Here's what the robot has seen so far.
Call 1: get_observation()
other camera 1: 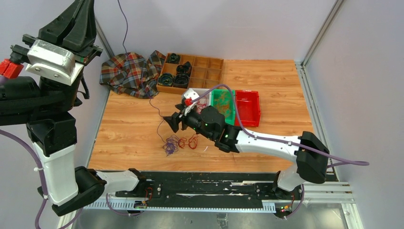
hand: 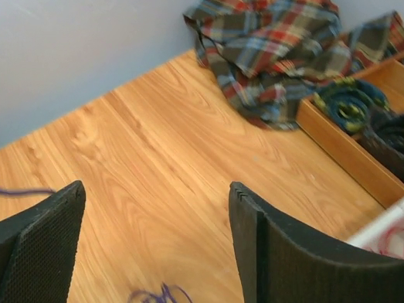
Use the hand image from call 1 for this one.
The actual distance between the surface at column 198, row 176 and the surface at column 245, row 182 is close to 7 centimetres.
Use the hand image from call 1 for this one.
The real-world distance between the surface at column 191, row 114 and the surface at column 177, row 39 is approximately 23 centimetres.
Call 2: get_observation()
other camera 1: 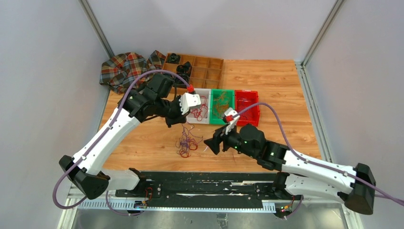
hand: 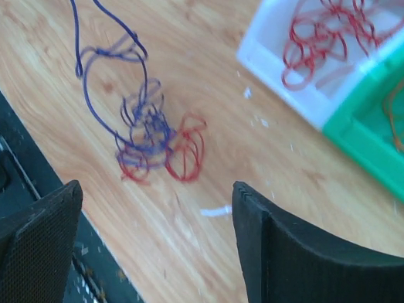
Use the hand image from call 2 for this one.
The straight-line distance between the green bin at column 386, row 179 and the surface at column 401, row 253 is 7 centimetres.
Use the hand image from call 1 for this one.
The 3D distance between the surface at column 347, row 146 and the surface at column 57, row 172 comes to 42 centimetres.
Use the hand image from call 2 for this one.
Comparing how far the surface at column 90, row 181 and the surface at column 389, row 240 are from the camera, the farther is the surface at column 90, row 181.
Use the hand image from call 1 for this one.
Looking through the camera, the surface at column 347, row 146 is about 45 centimetres away.
